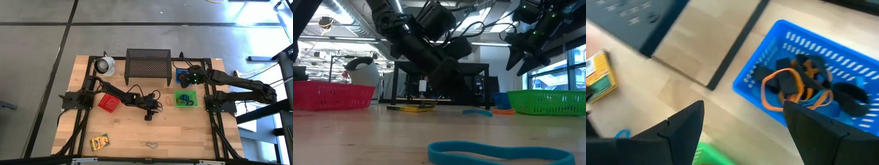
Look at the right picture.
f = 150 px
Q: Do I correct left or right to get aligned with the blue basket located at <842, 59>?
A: right
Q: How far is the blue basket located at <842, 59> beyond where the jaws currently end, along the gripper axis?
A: 82 mm
